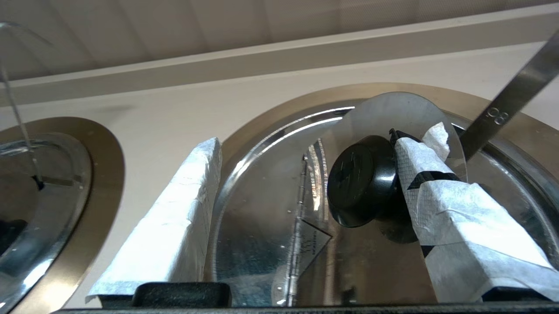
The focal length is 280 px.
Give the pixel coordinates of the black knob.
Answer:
(362,183)

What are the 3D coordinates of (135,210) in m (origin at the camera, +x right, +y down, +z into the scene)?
(-0.116, 0.042, 0.223)

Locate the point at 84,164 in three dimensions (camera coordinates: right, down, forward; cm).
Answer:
(-18.6, 0.6, 26.4)

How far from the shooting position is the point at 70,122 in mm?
324

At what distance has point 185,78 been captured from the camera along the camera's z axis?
0.327m

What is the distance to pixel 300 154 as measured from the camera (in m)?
0.218

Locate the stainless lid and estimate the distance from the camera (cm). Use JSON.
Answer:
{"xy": [261, 209], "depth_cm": 19.7}

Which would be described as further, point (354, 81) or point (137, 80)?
point (137, 80)

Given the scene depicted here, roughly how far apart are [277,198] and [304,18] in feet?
0.663

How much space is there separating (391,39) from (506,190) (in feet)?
0.547

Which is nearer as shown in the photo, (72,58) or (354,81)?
(354,81)

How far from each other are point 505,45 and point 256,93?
0.234 metres

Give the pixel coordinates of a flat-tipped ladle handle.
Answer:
(506, 109)

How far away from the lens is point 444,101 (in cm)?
21.5

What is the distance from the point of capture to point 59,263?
204 millimetres

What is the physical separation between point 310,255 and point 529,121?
0.579 ft

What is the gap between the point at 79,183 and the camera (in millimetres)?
251

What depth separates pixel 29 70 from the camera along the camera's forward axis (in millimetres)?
404

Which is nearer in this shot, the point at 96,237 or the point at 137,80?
the point at 96,237

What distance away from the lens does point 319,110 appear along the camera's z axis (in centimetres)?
23.5

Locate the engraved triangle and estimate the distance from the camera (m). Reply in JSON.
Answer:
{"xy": [312, 237], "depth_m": 0.174}
